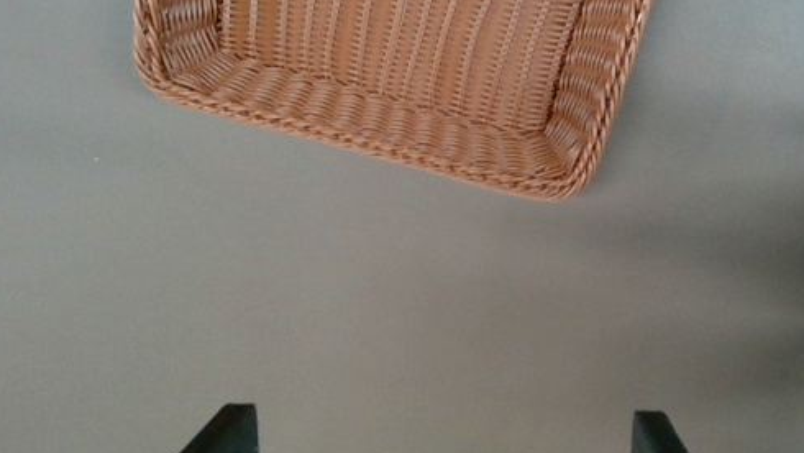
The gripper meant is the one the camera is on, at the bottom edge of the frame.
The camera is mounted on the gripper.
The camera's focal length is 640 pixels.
Input: What lateral and vertical jog brings the TCP onto the line toward the empty brown wicker basket at 368,123 in millimeters?
Output: 81 to the left, 95 up
